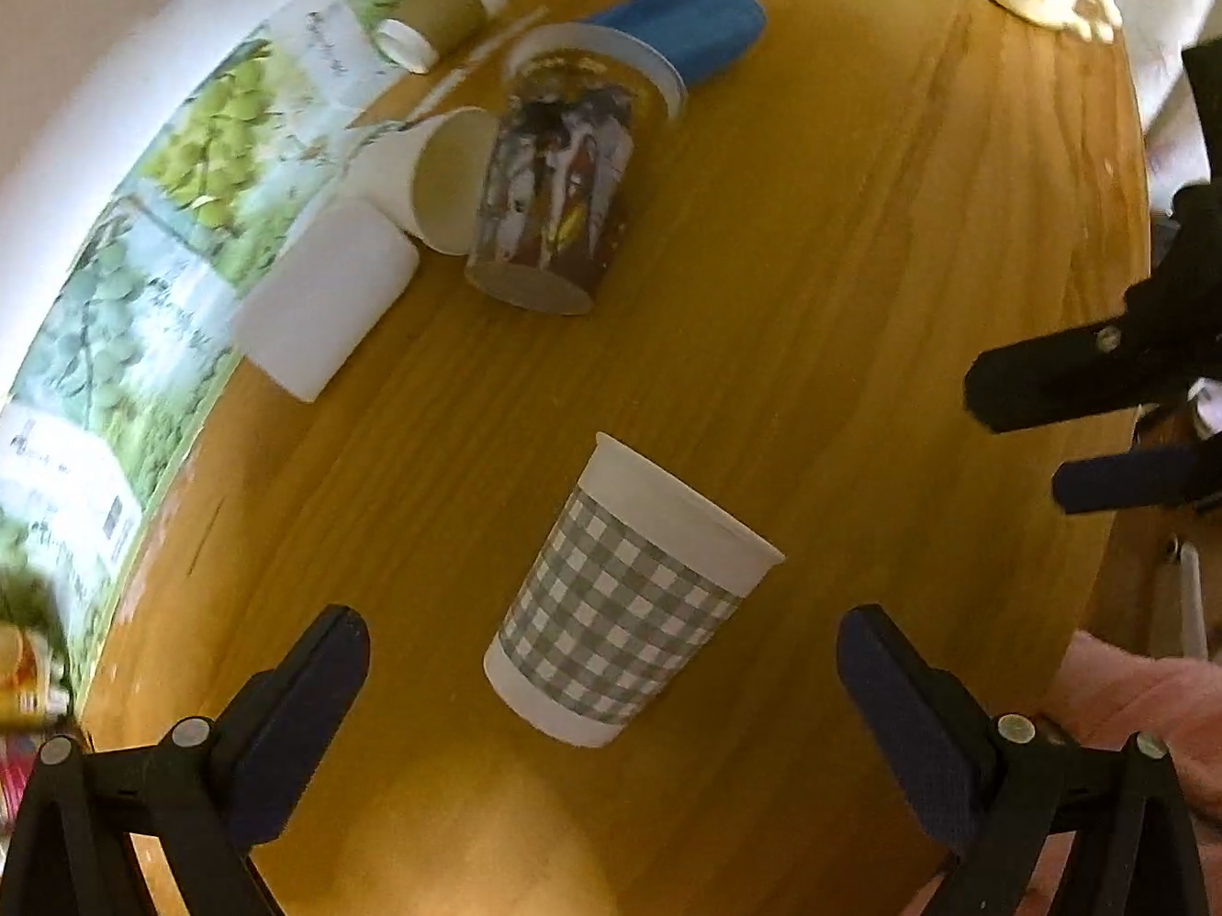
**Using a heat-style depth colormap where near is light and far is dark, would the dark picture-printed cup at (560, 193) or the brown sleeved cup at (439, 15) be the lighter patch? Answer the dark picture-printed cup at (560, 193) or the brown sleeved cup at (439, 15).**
the dark picture-printed cup

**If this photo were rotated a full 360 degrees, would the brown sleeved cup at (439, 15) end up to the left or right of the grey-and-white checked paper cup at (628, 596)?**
left

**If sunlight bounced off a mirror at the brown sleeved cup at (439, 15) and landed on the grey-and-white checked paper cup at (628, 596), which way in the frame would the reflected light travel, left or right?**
right

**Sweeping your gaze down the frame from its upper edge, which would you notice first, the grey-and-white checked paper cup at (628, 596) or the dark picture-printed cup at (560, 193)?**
the dark picture-printed cup

